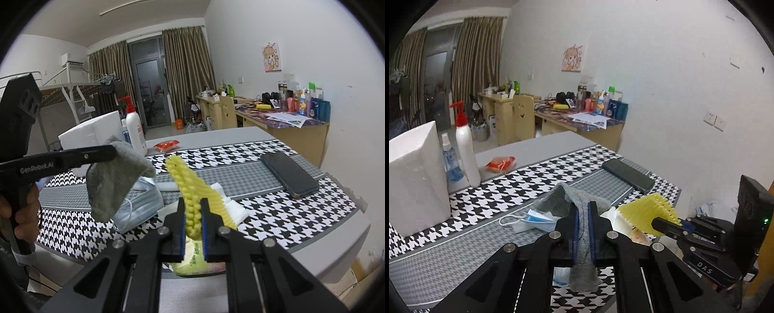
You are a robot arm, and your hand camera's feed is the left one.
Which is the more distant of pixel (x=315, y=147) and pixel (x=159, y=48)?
pixel (x=159, y=48)
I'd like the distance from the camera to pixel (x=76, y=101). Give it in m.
1.5 meters
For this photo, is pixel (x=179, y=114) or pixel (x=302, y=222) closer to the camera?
pixel (x=302, y=222)
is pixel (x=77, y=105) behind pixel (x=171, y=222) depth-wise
yes
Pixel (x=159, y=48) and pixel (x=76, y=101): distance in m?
2.8 meters
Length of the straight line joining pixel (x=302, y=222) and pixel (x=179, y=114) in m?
3.8 meters
